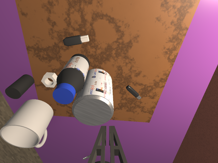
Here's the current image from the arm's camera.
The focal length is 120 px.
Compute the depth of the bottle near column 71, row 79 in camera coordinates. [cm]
19.1 cm
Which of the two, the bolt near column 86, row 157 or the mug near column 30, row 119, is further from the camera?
the bolt
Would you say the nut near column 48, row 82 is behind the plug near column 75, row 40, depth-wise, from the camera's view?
yes
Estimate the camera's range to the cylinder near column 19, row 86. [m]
0.261 m
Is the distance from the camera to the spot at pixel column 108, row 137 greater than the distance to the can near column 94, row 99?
yes
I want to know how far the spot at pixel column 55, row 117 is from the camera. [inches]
15.0 in
